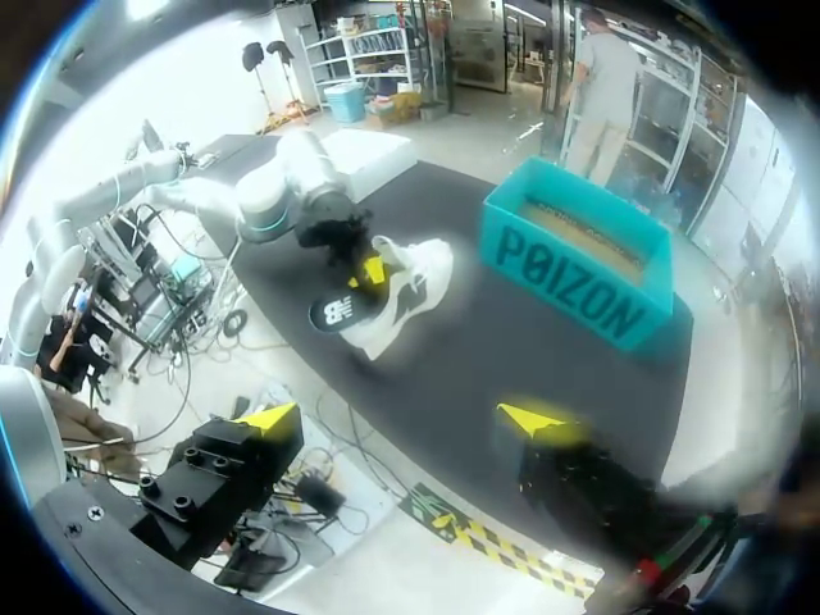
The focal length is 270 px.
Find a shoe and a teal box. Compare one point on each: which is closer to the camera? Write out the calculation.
Shoe: at (423, 265), depth ~ 48.3 cm
Teal box: at (624, 310), depth ~ 35.4 cm
Compare the depths: 35.4 < 48.3
Closer to the camera: teal box
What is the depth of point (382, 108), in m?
2.58
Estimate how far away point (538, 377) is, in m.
0.42
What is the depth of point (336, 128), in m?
3.17
